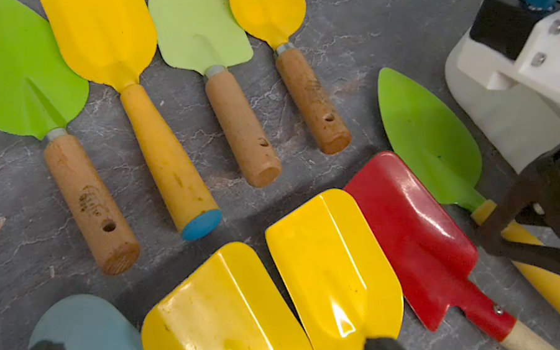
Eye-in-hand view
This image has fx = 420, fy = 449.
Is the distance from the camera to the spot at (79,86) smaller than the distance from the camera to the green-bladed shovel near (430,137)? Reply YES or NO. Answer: YES.
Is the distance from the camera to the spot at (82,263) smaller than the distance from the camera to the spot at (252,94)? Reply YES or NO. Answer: YES.
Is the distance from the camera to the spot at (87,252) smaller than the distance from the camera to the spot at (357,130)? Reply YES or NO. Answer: YES.
